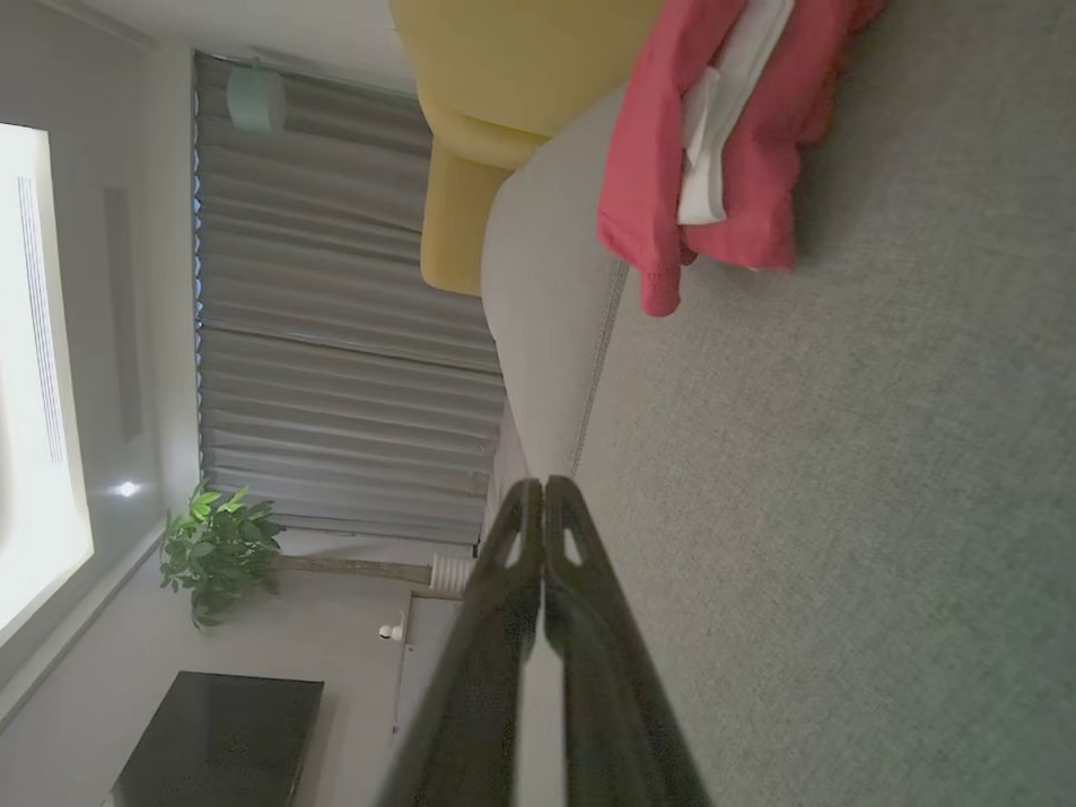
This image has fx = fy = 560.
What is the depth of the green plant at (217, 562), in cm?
323.1
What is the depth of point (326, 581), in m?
3.525
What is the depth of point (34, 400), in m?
2.720
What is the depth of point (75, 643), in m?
2.867
